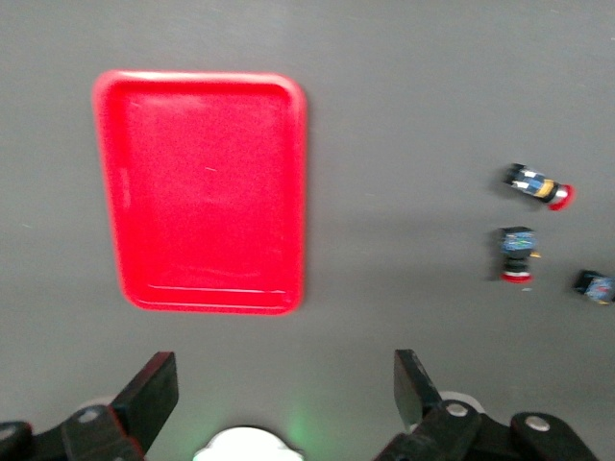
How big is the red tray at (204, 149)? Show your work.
Real size ≈ 33.6 cm
Opposite edges: (195, 311), (200, 73)
Size in the image = √((200 − 195)² + (311 − 73)²) = 238 px
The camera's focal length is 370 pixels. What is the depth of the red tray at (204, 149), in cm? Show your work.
Distance = focal length × real size / size in the image = 370 × 33.6 / 238 = 52.2 cm
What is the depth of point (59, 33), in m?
0.475
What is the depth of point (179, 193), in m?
0.529
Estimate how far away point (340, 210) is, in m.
0.529
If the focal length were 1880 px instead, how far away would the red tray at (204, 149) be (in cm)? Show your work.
Distance = focal length × real size / size in the image = 1880 × 33.6 / 238 = 265.4 cm
